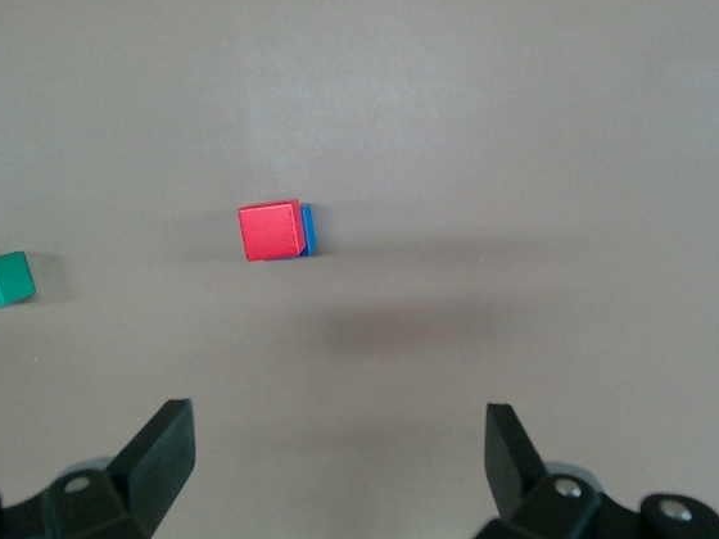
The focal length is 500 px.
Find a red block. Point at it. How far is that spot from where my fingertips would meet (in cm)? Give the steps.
Where the fingertips would meet: pixel (344, 413), depth ≈ 16.4 cm
Red block: pixel (271, 232), depth ≈ 44.8 cm
Forward = object depth − fingertip depth = 44.8 − 16.4 = 28.4 cm
Right of the fingertips ≈ -8.4 cm
Down from the fingertips ≈ -6.0 cm
Straight-line distance = √(forward² + right² + down²) = √(28.4² + (-8.4)² + (-6.0)²) = 30.2 cm
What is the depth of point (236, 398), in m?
0.57
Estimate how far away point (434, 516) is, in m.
0.59
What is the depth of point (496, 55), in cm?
52.0
